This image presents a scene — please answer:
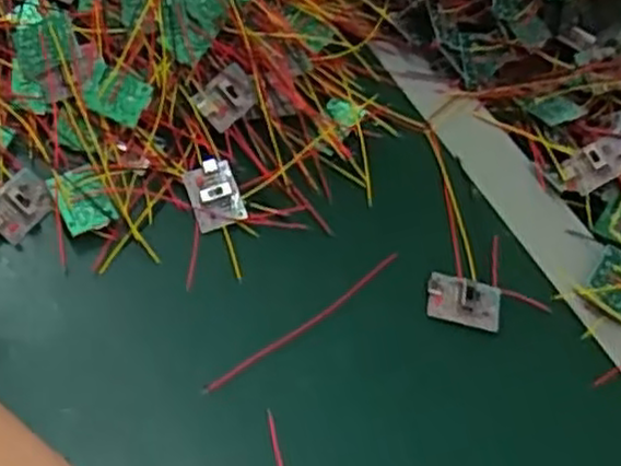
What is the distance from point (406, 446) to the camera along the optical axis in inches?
14.84

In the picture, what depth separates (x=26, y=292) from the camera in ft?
1.245

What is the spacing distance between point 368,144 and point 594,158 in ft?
0.422

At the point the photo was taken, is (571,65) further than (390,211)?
Yes

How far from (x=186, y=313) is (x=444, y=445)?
0.443 ft

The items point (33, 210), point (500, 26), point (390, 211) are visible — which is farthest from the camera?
point (500, 26)

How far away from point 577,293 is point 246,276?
170 millimetres

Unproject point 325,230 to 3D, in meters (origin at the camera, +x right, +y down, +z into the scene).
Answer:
(0.007, -0.002, 0.430)

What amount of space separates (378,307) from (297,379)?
0.059m

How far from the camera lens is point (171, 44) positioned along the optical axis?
422mm

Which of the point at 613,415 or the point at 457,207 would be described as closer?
the point at 613,415

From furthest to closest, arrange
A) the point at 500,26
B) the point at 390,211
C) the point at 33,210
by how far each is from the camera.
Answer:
the point at 500,26 → the point at 390,211 → the point at 33,210

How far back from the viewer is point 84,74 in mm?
422

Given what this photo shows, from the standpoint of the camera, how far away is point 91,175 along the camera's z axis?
1.325 ft

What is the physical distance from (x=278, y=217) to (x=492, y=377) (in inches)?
5.27

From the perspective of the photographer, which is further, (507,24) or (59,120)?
(507,24)

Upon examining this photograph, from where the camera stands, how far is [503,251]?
0.447 m

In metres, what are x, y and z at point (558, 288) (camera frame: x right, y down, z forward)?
(0.125, 0.028, 0.425)

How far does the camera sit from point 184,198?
42.3cm

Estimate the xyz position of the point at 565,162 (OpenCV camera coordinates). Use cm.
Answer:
(14.8, -4.2, 48.3)

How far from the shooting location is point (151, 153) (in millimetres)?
426

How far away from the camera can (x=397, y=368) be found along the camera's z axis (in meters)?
0.396

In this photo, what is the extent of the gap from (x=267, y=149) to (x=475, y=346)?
0.152 meters
